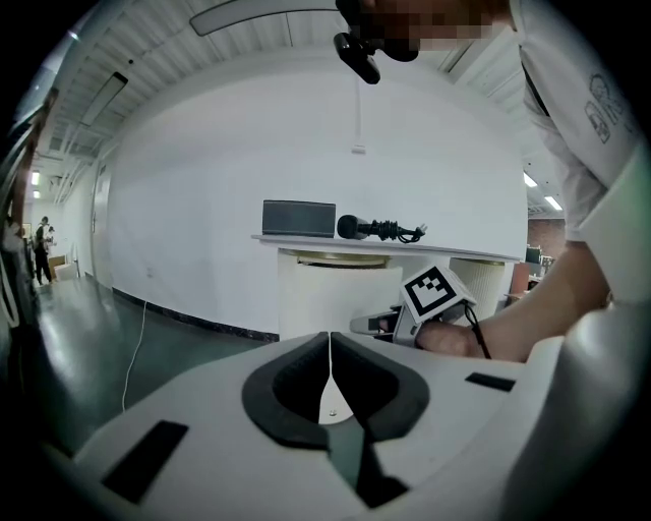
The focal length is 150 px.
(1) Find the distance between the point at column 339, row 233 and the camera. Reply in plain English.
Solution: Depth: 45.7 centimetres.
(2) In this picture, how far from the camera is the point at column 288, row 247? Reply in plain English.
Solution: 30.2 centimetres, roughly.
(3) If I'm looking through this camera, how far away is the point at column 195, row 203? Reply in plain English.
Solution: Somewhere near 87.1 centimetres.
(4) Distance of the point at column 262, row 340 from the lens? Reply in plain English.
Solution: Estimated at 99.2 centimetres.
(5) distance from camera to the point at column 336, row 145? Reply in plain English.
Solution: That's 82.4 centimetres.
